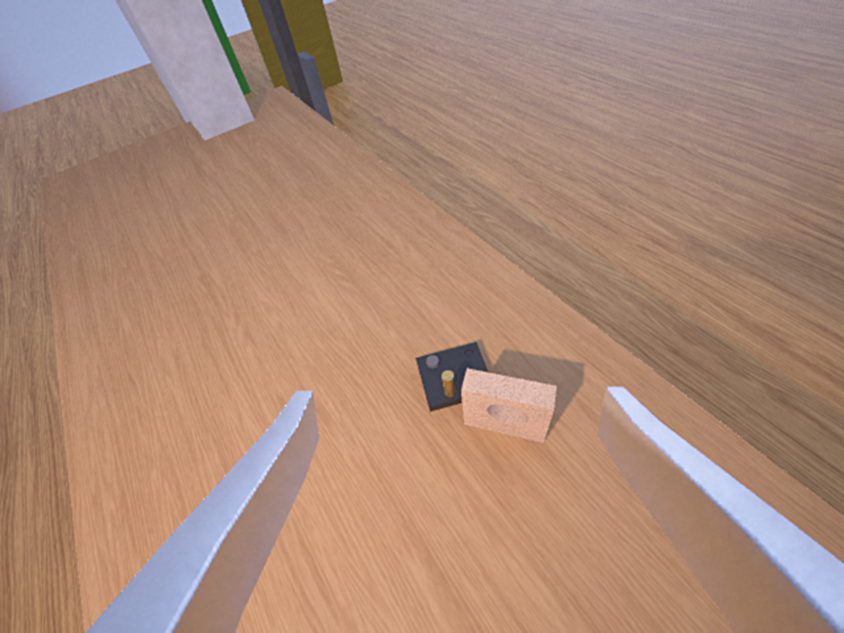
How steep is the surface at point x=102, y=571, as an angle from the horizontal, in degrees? ~0 degrees
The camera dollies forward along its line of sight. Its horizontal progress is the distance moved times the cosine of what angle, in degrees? ~51 degrees
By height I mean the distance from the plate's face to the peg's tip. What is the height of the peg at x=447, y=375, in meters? ~0.05m
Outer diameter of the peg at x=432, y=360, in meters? ~0.02m
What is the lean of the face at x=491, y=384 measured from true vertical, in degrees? ~90 degrees
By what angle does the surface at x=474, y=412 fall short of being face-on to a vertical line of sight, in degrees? ~90 degrees
